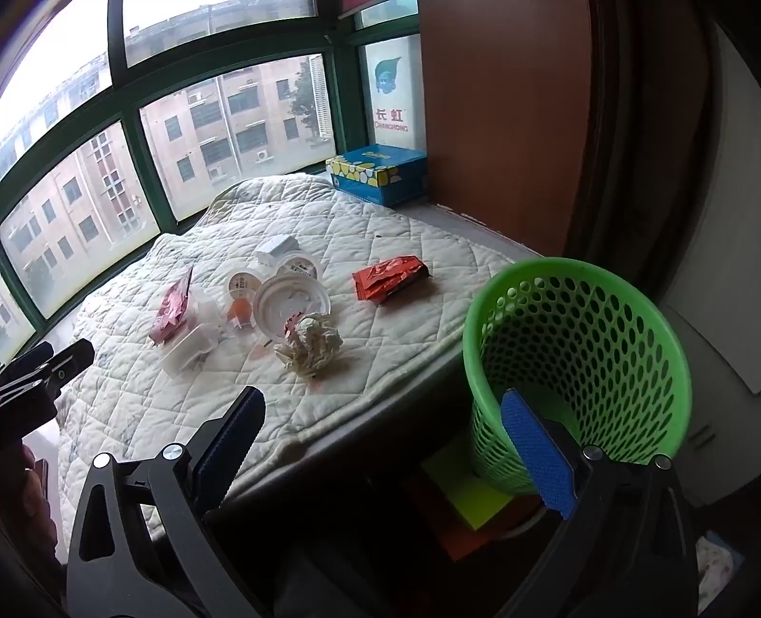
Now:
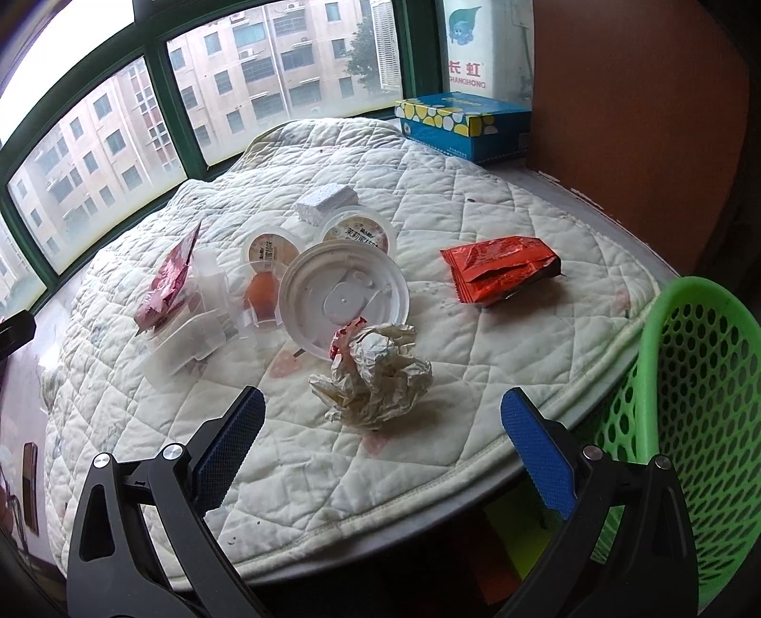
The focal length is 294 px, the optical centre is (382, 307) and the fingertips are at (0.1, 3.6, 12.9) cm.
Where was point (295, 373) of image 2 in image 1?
[265, 355]
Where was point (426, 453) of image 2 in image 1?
[345, 387]
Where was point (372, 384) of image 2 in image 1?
[307, 344]
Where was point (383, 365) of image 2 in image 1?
[312, 333]
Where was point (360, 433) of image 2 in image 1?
[306, 381]
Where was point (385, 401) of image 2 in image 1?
[316, 355]
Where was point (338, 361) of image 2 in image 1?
[288, 334]
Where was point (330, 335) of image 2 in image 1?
[283, 323]
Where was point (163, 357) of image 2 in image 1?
[174, 358]
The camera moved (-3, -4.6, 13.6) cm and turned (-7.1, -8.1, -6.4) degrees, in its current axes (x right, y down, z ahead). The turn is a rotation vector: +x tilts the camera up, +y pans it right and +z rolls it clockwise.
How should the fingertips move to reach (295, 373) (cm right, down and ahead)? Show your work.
Same point in image 1: (265, 355)
Lens distortion: small
Without the rotation = (265, 355) rotated by (7.1, 8.1, 6.4) degrees = (309, 307)
Shift in y = 307 - 373 = -66 px
Pixels from centre = 307 - 307 = 0 px
Depth = (focal length · move down - pixels from centre · move ahead) / shift = (294 · (-4.6) - 0 · 13.6) / (-66) = (-1352.4 - 0) / (-66) = -1352.4 / (-66) = 20.5 cm
Right of the camera ≈ -6.4 cm
Down from the camera ≈ 4.9 cm
Offset = (right, down, depth) - fingertips = (-6.4, 4.9, 20.5) - (0.1, 3.6, 12.9) = (-6.5, 1.3, 7.6) cm
Is that point where the fingertips would close? no
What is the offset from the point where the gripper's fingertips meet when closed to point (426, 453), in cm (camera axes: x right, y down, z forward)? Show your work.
Same point in image 1: (345, 387)
Lens distortion: too large to triangulate
Depth by eye ≈ 15.8 cm
Right of the camera ≈ 2.6 cm
Down from the camera ≈ 8.7 cm
Offset = (right, down, depth) - fingertips = (2.6, 8.7, 15.8) - (0.1, 3.6, 12.9) = (2.5, 5.1, 2.9) cm
Is that point where the fingertips would close? no
